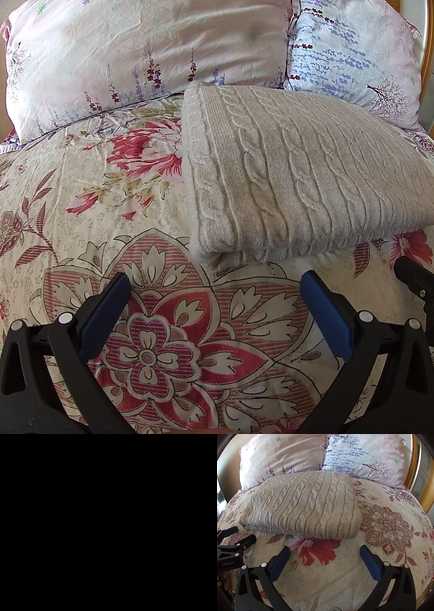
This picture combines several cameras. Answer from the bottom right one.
Q1. Does the bedspread at x=393, y=529 or the spot at pixel x=310, y=534 sit farther from the camera?
A1. bedspread at x=393, y=529

Q2. depth from camera for the spot at pixel x=323, y=532
Answer in millimetres. Roughly is fine. Leave out the unit.
A2. 93

Q3. Distance from camera: which is greater, the spot at pixel x=368, y=473 or the spot at pixel x=388, y=517?
A3. spot at pixel x=368, y=473

Q4. Now determine: the spot at pixel x=290, y=478 or the spot at pixel x=324, y=552, which is farther from the camera?
A4. spot at pixel x=290, y=478

Q5. Tell me how far into the scene the spot at pixel x=306, y=588 sits, measured from the camera. Answer in millimetres. Roughly is fine. Leave out the unit.
A5. 74

